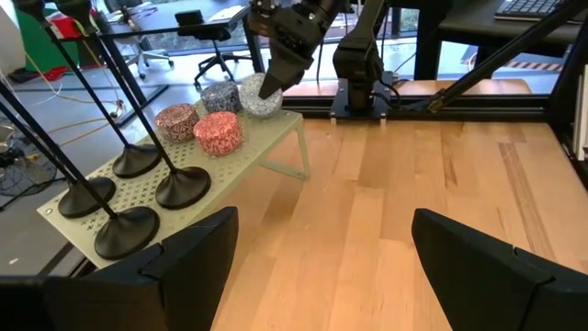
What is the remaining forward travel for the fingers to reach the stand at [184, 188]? 227 mm
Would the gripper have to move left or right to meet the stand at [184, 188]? left
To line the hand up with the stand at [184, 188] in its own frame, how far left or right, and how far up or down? left by 145 mm / down by 87 mm
